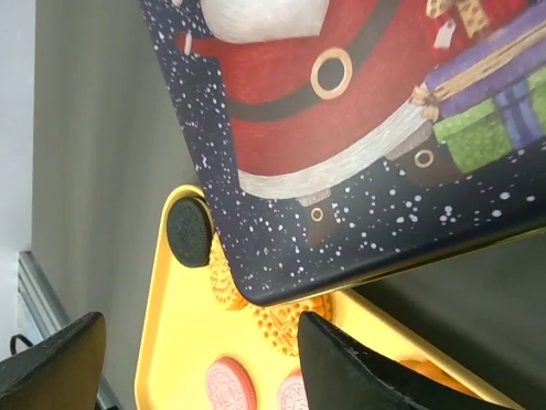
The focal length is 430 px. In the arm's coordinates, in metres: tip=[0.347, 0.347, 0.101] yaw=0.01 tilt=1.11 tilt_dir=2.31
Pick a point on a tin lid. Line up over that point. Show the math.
Tin lid: pixel (355, 126)
Spot straight below the gripper: (260, 309)
Error right in the picture ≈ 0.046 m
Error up in the picture ≈ 0.061 m
Picture right, in the arm's axes = (cos(yaw), sin(yaw)) = (cos(0.01), sin(0.01)) = (1.000, 0.010)
Picture up, in the arm's axes = (-sin(yaw), cos(yaw)) = (-0.010, 1.000)
Move = error right * picture right + error up * picture up = 0.046 * (1.000, 0.010) + 0.061 * (-0.010, 1.000) = (0.045, 0.061) m
New position = tip + move = (0.347, 0.347) + (0.045, 0.061) = (0.392, 0.408) m
Distance to move = sqrt(0.045^2 + 0.061^2) = 0.076 m
Lined up before moving (within 0.02 m)? 0.076 >= 0.02, so no
